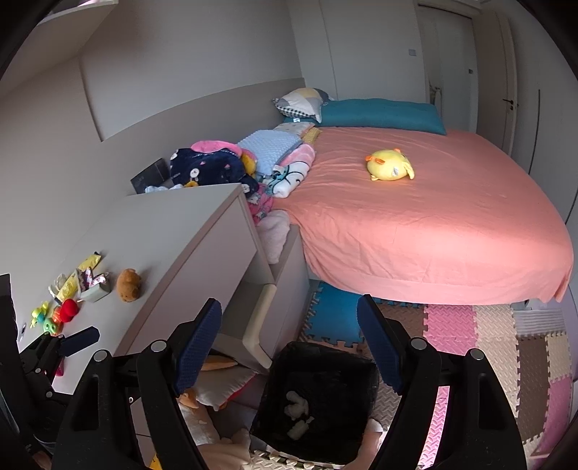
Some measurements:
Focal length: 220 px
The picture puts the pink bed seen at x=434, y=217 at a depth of 663 mm.
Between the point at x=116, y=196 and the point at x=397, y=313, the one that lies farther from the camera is the point at x=397, y=313.
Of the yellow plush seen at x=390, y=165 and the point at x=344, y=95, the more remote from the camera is the point at x=344, y=95.
